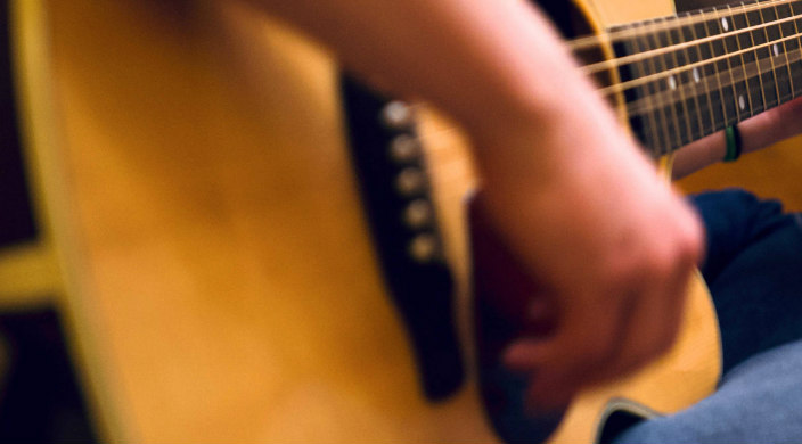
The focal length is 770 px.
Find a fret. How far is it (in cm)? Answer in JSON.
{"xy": [664, 91], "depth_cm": 32.2}
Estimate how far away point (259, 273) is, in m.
0.23
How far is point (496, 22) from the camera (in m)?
0.21
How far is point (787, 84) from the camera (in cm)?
43.8
